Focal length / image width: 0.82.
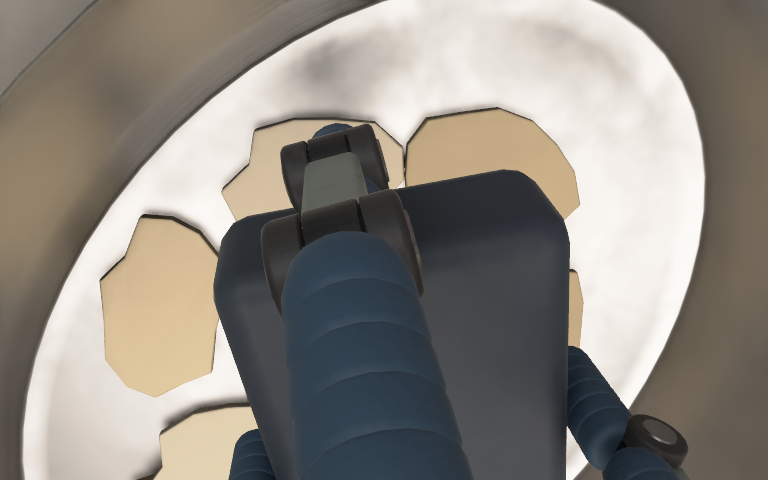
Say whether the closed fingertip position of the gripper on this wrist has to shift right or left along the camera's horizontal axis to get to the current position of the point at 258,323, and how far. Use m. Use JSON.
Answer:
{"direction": "left", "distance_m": 0.029}

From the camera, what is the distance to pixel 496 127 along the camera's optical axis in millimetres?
381

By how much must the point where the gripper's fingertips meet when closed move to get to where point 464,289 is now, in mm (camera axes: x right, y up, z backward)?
(15, 19, 38)

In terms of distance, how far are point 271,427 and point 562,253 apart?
79 millimetres

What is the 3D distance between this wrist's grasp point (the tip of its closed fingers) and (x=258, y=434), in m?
0.050

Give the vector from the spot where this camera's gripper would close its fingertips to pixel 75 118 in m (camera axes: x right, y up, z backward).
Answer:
(-0.140, 0.084, -0.107)

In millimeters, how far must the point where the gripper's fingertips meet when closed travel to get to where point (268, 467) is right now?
48

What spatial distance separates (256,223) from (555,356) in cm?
7.8

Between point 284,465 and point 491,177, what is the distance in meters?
0.088

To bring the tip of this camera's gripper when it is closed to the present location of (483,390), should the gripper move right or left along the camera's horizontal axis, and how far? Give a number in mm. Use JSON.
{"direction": "right", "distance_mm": 21}

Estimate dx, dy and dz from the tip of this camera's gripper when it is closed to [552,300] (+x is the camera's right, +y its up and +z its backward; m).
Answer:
(0.035, 0.016, 0.032)

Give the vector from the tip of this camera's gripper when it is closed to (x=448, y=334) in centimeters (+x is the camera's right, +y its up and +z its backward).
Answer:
(1.2, 0.9, 3.2)

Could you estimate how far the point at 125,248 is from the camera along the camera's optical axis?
39.5cm

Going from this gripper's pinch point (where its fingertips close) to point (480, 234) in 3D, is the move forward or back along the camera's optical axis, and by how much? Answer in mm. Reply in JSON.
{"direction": "back", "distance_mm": 40}

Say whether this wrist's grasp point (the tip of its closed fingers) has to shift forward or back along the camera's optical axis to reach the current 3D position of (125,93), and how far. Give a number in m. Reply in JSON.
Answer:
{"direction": "forward", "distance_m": 0.117}

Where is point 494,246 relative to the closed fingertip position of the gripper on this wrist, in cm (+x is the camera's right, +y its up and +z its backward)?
(2.1, 2.8, 4.0)

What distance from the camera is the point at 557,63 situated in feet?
1.241

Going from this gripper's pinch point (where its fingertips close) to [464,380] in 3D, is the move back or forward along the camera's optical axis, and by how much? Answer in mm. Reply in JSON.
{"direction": "back", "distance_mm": 24}

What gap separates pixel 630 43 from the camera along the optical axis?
1.235ft

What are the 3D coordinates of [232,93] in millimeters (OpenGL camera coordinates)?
(-87, 84, -363)
